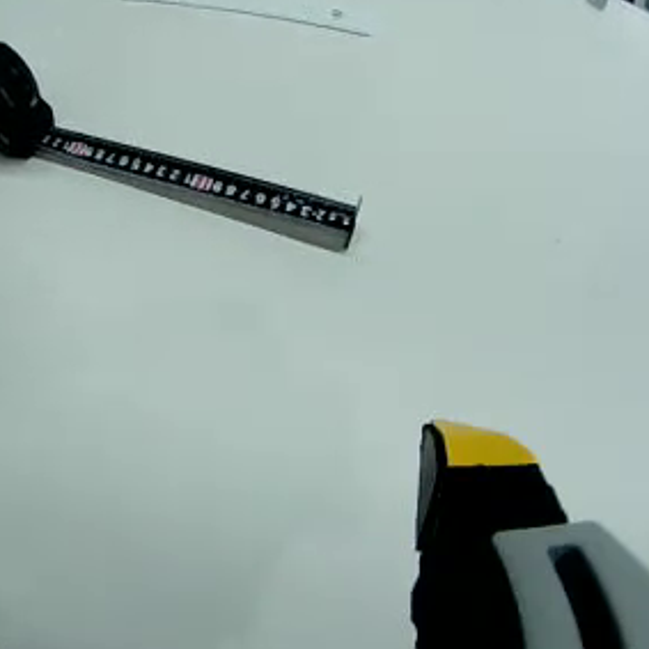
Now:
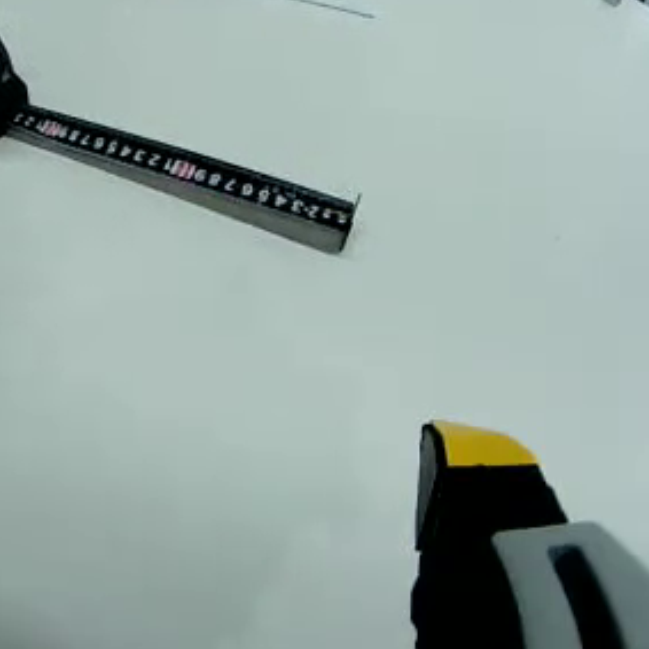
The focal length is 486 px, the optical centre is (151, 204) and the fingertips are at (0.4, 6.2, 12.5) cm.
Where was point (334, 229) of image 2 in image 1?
[340, 231]
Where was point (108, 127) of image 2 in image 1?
[131, 146]
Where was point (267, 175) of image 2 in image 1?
[277, 184]
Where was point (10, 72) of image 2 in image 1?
[37, 97]
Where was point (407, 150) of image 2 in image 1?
[403, 158]
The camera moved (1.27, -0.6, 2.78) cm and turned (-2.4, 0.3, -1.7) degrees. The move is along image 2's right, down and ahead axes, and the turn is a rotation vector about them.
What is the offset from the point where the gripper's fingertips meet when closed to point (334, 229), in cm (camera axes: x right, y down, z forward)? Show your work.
In image 1: (340, 231)
Lens distortion: small
Corrected for the turn = (340, 231) rotated by (2.4, -0.3, 1.7) degrees = (336, 216)
Parallax in y = 216 - 229 = -13 px
Pixels from centre = 216 - 204 = 12 px
Depth = (focal length * move down - pixels from centre * move ahead) / parallax = (486 * (-0.6) - 12 * 2.78) / (-13) = (-291.6 - 33.36) / (-13) = -324.96 / (-13) = 25.0 cm
Right of the camera: about 9.9 cm
Down from the camera: about 1.4 cm
From the fingertips = (right, down, depth) - fingertips = (9.9, 1.4, 25.0) - (0.4, 6.2, 12.5) = (9.5, -4.8, 12.5) cm
Is that point where the fingertips would close? no
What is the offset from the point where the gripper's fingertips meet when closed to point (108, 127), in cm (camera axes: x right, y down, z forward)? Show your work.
In image 1: (131, 146)
Lens distortion: small
Corrected for the turn = (131, 146) rotated by (2.4, -0.3, 1.7) degrees = (130, 125)
Parallax in x = 130 - 108 = 22 px
Pixels from centre = 130 - 151 = -21 px
Depth = (focal length * move right - pixels from centre * move ahead) / parallax = (486 * 1.27 - (-21) * 2.78) / 22 = (617.22 - (-58.38)) / 22 = 675.6 / 22 = 30.7 cm
Right of the camera = (x - centre x) * depth / focal length = (108 - 151) * 30.7 / 486 = -2.7 cm
Down from the camera = (y - centre y) * depth / focal length = (127 - 204) * 30.7 / 486 = -4.9 cm
From the fingertips = (right, down, depth) - fingertips = (-2.7, -4.9, 30.7) - (0.4, 6.2, 12.5) = (-3.1, -11.1, 18.2) cm
Is that point where the fingertips would close? no
